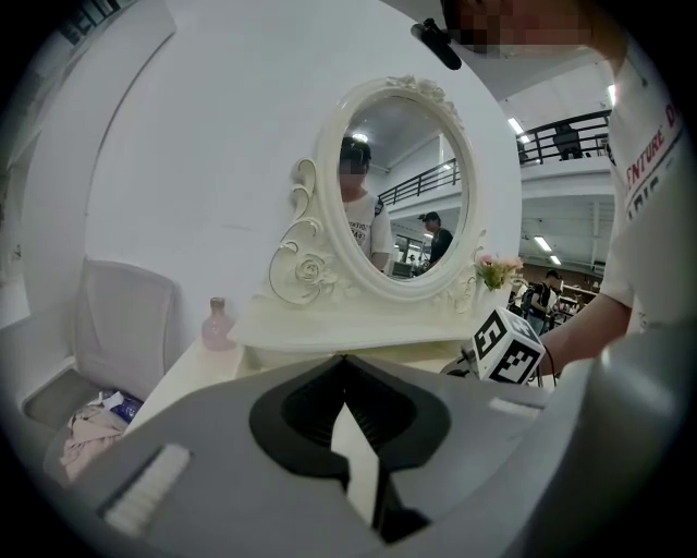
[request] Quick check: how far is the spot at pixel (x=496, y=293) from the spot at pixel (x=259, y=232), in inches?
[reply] Roughly 33.5 in in a straight line.
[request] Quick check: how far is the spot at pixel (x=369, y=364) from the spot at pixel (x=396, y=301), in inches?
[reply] Roughly 13.7 in in a straight line.
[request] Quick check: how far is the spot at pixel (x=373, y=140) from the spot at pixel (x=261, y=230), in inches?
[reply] Roughly 14.5 in in a straight line.
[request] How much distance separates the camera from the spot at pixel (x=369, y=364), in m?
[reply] It's about 0.091 m away.
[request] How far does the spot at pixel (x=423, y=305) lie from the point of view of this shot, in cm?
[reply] Somewhere near 44.9 cm.
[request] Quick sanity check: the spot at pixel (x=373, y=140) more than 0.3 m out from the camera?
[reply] yes
